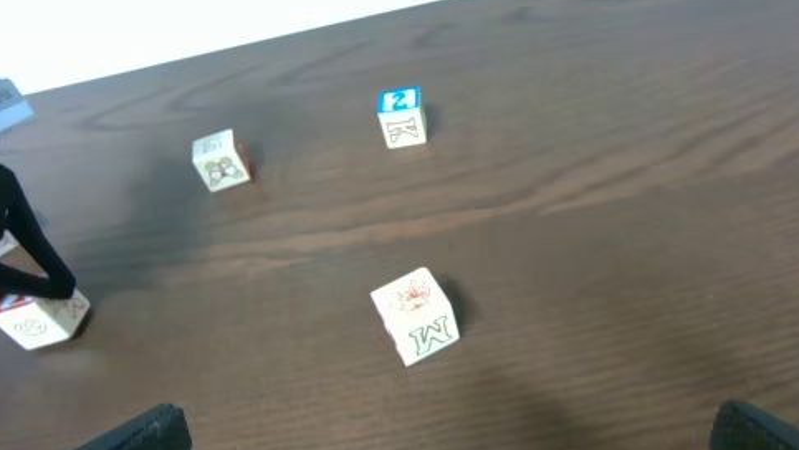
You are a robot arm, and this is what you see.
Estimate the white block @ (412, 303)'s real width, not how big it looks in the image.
~3.2 centimetres
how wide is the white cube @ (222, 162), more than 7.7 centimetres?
No
